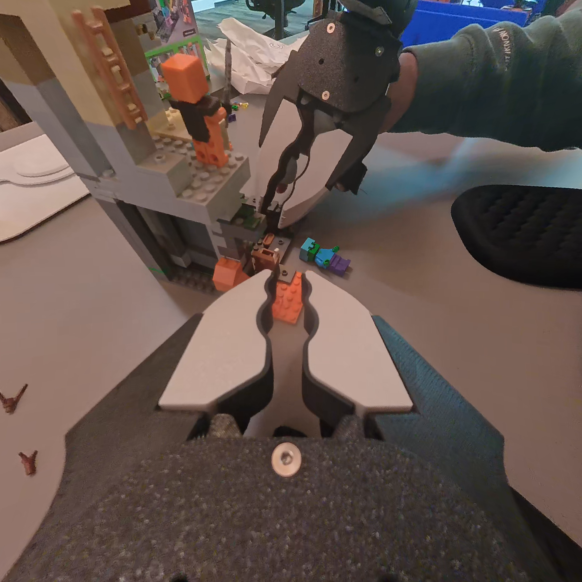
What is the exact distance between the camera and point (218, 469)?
0.047 metres

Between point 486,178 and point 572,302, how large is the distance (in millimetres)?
180

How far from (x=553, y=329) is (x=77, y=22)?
315 mm

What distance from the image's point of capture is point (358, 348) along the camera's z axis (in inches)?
3.15

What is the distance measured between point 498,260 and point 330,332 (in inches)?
8.48

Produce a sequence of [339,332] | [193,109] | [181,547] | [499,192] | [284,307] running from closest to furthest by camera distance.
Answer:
[181,547] → [339,332] → [193,109] → [284,307] → [499,192]

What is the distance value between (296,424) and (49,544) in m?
0.126

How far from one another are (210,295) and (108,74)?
0.463ft

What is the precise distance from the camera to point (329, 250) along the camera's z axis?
0.218 metres

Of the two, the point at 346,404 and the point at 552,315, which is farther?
the point at 552,315

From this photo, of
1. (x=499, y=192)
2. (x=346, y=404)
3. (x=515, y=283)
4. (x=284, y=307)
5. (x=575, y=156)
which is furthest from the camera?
(x=575, y=156)

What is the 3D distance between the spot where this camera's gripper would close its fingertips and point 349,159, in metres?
0.114

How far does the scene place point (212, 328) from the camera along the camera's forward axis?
0.086 meters

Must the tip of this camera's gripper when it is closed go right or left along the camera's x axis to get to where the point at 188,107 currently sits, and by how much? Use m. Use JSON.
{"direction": "left", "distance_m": 0.045}

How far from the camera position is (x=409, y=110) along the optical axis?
229 mm

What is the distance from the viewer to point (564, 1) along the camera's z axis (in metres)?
0.662

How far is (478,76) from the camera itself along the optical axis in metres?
0.210

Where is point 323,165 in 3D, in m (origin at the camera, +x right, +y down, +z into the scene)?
(0.026, -0.101, 0.197)

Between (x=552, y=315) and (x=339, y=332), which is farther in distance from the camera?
(x=552, y=315)

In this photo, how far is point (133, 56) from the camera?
10.5cm

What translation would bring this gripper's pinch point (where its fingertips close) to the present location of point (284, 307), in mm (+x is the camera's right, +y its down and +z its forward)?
(-4, 22, 50)

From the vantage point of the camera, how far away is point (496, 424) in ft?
0.502

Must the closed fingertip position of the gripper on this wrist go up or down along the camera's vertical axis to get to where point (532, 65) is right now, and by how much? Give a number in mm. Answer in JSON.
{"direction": "up", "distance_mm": 180}

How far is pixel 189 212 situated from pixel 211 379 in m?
0.092

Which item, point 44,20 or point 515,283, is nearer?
point 44,20

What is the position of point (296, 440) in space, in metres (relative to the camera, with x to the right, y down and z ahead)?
(0.001, 0.032, 0.052)

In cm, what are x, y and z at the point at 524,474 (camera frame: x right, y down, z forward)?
(13.3, 10.5, 13.9)
